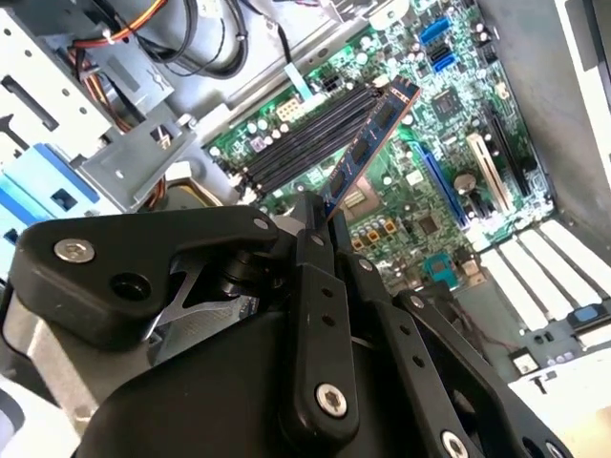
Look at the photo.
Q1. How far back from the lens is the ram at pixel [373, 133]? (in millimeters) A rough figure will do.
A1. 147

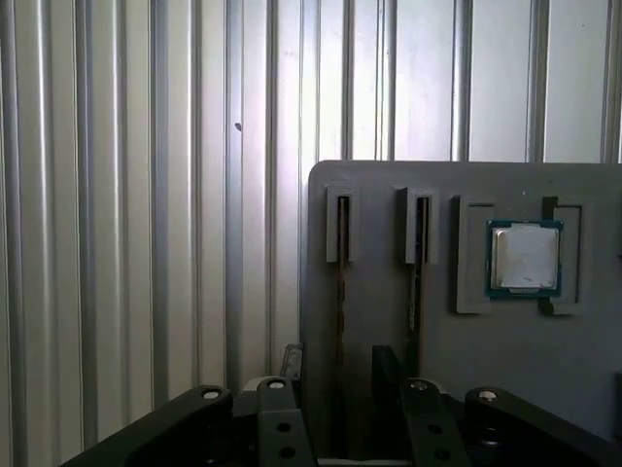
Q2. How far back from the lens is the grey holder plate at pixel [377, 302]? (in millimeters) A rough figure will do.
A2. 195

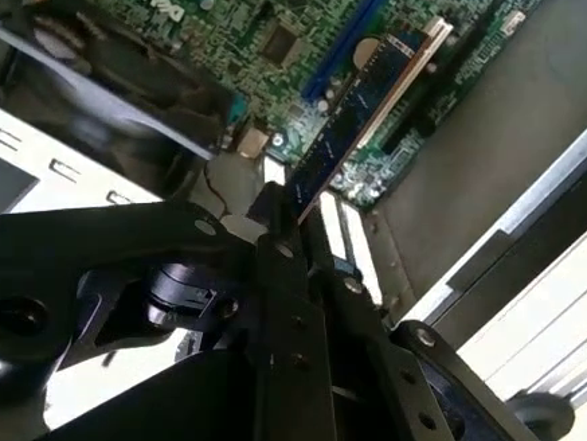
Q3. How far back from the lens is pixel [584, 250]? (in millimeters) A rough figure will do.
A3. 405

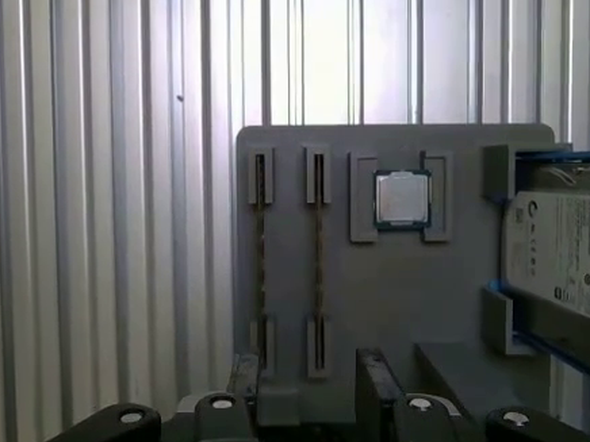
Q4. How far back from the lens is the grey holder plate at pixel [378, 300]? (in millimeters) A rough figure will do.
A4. 355

